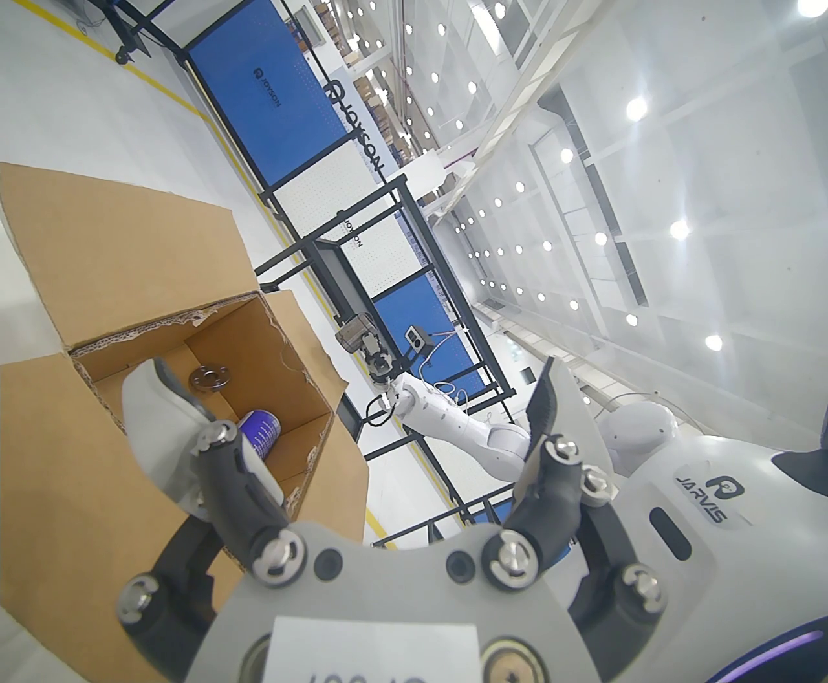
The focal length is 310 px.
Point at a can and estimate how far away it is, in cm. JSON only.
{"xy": [258, 429], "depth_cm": 45.1}
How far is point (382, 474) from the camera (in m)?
2.510
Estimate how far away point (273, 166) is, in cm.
282.1
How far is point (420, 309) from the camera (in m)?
3.101
